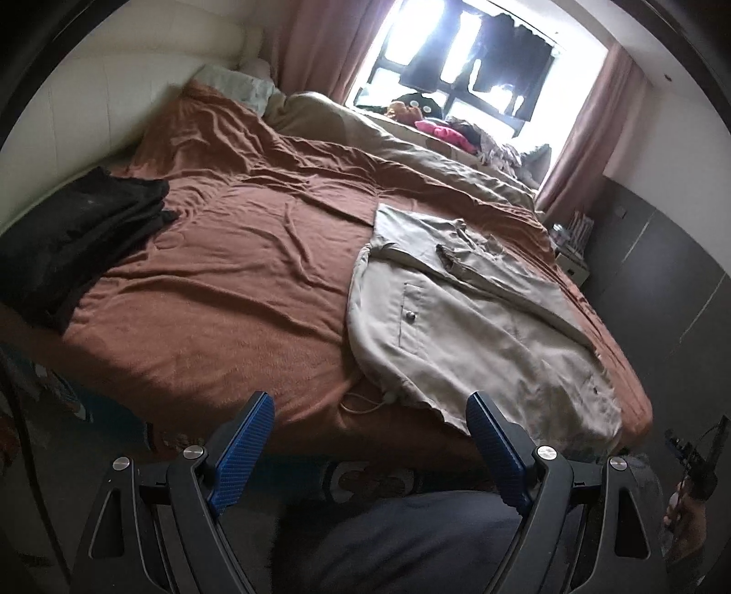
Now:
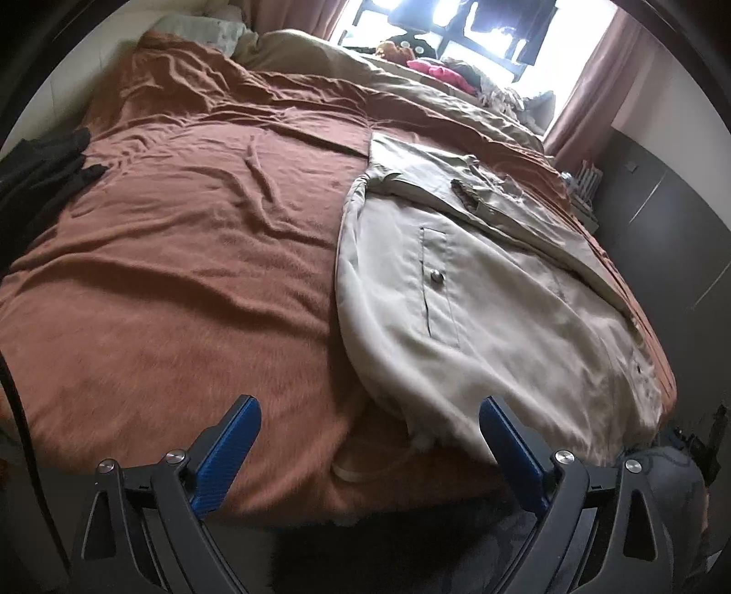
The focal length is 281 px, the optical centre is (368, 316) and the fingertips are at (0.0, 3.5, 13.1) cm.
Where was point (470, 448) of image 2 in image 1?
[417, 403]
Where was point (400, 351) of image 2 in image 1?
[380, 350]
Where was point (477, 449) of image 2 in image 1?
[420, 402]
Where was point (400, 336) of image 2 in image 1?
[381, 344]
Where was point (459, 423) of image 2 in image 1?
[411, 389]
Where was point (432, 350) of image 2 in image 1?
[399, 352]
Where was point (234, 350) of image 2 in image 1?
[290, 344]
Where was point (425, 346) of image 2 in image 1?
[395, 350]
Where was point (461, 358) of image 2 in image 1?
[416, 359]
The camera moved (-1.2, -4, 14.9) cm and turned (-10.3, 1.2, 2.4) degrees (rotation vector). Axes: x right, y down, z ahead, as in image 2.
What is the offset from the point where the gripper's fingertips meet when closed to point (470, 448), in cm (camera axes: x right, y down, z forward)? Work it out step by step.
Same point in image 1: (417, 403)
Lens distortion: too large to triangulate
Estimated depth ≈ 13.7 cm
Right of the camera ≈ 5.7 cm
Down from the camera ≈ 7.3 cm
From the fingertips = (right, down, depth) − fingertips = (5.7, 7.3, 13.7) − (0.0, 3.5, 13.1) = (5.7, 3.8, 0.6) cm
Between the fingers? no
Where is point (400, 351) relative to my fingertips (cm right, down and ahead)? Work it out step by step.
Same point in image 1: (380, 350)
Lens distortion: small
With the camera's turn undone = (380, 350) rotated by (10.3, -1.2, -2.4) degrees = (374, 299)
Shift in y = 299 − 351 = -52 px
Pixels from centre = 299 − 316 = -17 px
Depth = (focal length × move down − pixels from centre × move ahead) ÷ shift = (281 × (-4) − (-17) × 14.9) ÷ (-52) = (-1124 − (-253.3)) ÷ (-52) = -870.7 ÷ (-52) = 16.7 cm
Right of the camera = (x − centre x) × depth ÷ focal length = (400 − 368) × 16.7 ÷ 281 = 1.9 cm
Down from the camera = (y − centre y) × depth ÷ focal length = (351 − 316) × 16.7 ÷ 281 = 2.1 cm
From the fingertips = (right, down, depth) − fingertips = (1.9, 2.1, 16.7) − (0.0, 3.5, 13.1) = (1.9, -1.4, 3.6) cm
Between the fingers? no
